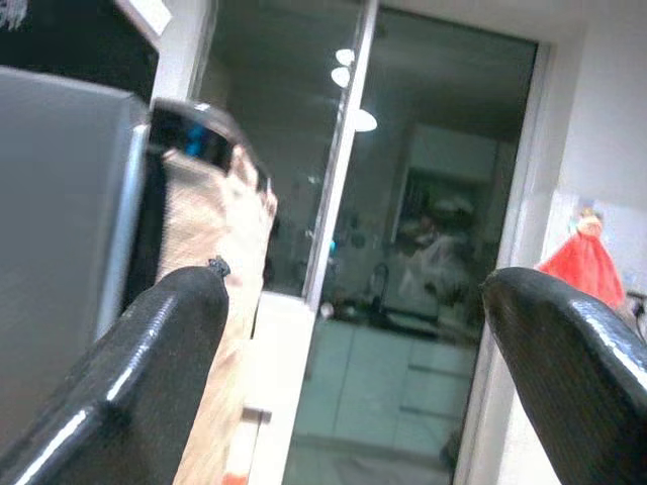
Which sits in front relative to the camera, point (179, 305) or point (493, 316)? -> point (179, 305)
Tell me the distance from the viewpoint to point (168, 322). I need it in centimeters. -> 7.0
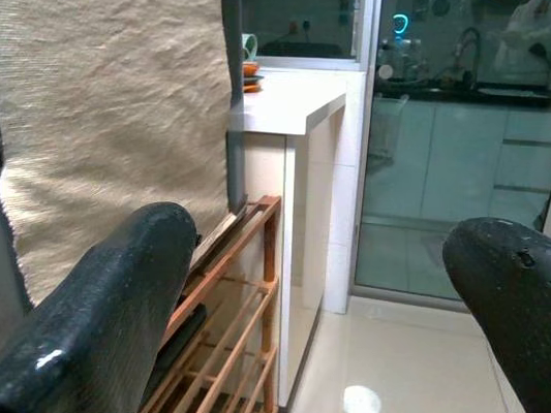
Which sits in front relative to the camera, point (320, 143) or point (517, 259)? -> point (517, 259)
Tell me the distance from the viewpoint to point (539, 20). I need it in centimeters. -> 102.1
